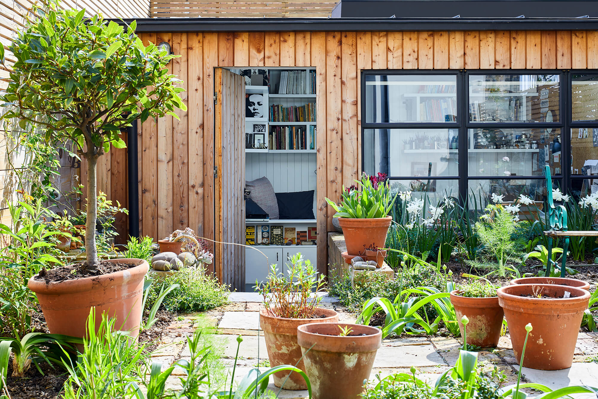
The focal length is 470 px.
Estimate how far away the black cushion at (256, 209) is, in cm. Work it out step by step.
Endpoints: (245, 215), (269, 215)
Physical size: about 31.2 cm
Size in pixels = 269 - 245 = 24 px
Distance from the camera = focal length * physical size / size in pixels = 470 * 31.2 / 24 = 611.0 cm
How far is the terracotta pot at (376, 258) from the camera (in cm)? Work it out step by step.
Endpoints: (365, 251), (386, 251)
Physical size: about 14.7 cm
Size in pixels = 386 - 365 = 21 px
Distance from the camera = focal length * physical size / size in pixels = 470 * 14.7 / 21 = 329.0 cm
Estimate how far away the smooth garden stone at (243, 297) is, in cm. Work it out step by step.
Endpoints: (228, 297), (263, 297)
Physical size: about 25.4 cm
Size in pixels = 263 - 228 = 35 px
Distance from the camera = focal length * physical size / size in pixels = 470 * 25.4 / 35 = 341.1 cm
